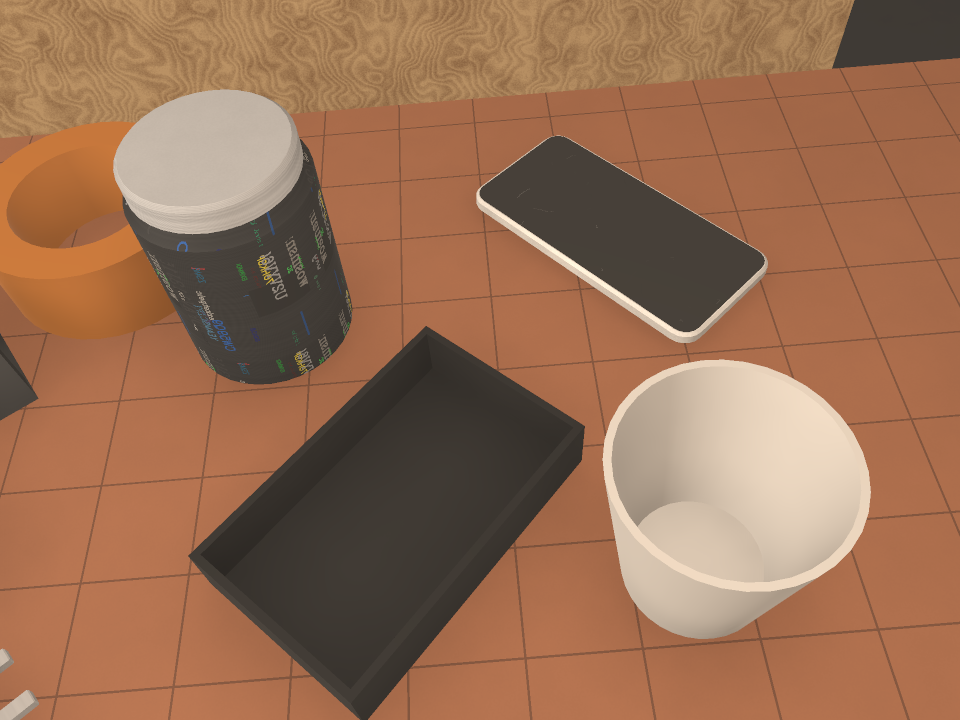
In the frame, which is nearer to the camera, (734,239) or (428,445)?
(428,445)

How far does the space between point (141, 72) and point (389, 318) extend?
0.632m

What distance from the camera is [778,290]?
0.446 m

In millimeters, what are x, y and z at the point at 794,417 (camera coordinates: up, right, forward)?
(-21, 115, 315)

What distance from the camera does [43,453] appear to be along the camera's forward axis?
0.410 meters

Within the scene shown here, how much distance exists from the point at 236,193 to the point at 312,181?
4.0 centimetres

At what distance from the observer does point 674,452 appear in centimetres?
34.8

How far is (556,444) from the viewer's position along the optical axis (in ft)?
1.282

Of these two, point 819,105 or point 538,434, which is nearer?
point 538,434

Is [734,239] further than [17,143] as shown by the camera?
No

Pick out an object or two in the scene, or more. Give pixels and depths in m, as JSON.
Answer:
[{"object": "jar", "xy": [237, 233], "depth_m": 0.343}]

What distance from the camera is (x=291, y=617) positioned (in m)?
0.354

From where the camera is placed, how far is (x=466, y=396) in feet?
1.356

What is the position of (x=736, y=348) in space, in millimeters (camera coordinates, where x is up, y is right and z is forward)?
(6, 127, 426)

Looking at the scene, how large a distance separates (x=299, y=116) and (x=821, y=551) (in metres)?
0.408

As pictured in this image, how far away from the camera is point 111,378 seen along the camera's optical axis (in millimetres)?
434

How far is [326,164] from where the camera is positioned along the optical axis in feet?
1.705

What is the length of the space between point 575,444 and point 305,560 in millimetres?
126
